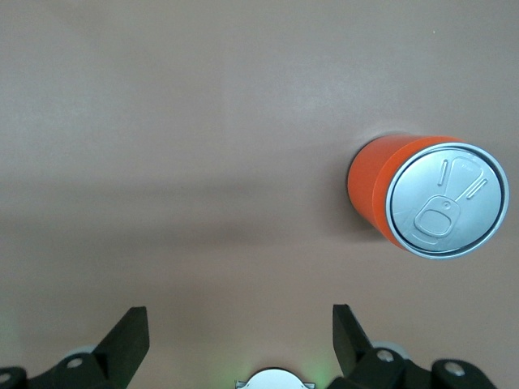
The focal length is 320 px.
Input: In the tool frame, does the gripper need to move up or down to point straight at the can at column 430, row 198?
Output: It's up in the gripper's frame.
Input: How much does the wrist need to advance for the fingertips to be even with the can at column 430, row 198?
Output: About 266 mm, forward only.
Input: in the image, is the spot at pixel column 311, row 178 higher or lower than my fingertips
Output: The spot at pixel column 311, row 178 is higher in the image.
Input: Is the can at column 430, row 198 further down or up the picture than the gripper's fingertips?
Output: In the picture, the can at column 430, row 198 appears further up.
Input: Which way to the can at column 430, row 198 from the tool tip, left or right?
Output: From what I can see, right.
